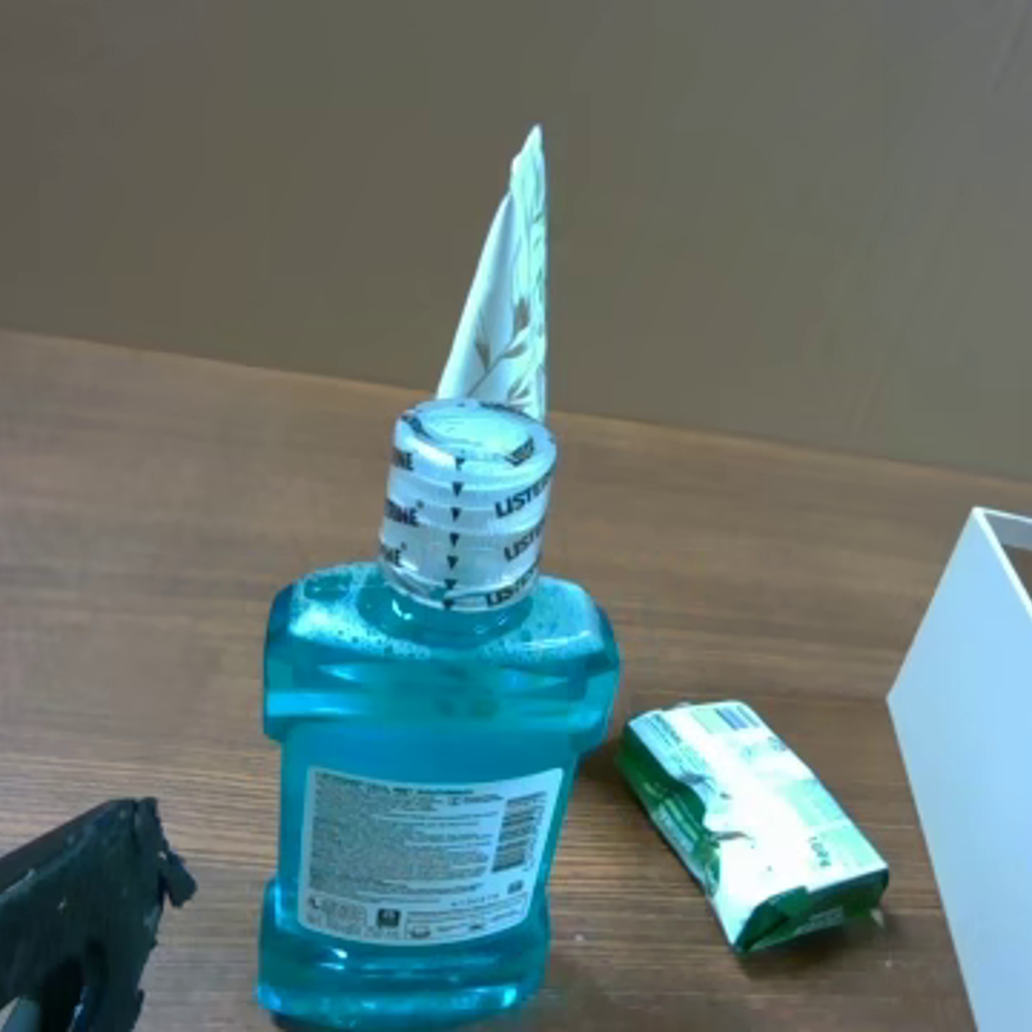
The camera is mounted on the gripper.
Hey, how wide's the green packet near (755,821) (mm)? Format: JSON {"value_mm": 55}
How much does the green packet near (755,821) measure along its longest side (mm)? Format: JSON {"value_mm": 88}
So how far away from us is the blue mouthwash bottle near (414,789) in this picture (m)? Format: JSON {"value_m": 0.197}
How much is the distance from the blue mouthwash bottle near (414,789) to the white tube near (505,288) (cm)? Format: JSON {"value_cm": 13.5}
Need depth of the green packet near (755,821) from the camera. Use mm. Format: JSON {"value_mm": 298}
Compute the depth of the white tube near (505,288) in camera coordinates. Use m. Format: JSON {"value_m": 0.256}
